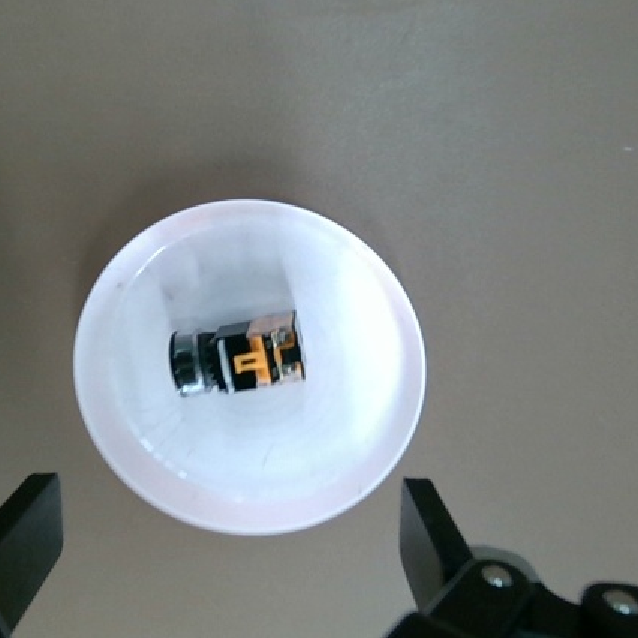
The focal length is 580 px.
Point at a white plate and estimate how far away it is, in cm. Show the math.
Location: (276, 459)
Edge pixels: (75, 366), (424, 366)
Size in pixels = 424 − 75 = 349 px
True size ≈ 18.6 cm
Depth = focal length × true size ÷ size in pixels = 580 × 18.6 ÷ 349 = 30.9 cm
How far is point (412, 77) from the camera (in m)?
0.29
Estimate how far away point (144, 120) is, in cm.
30.0
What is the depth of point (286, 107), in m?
0.30
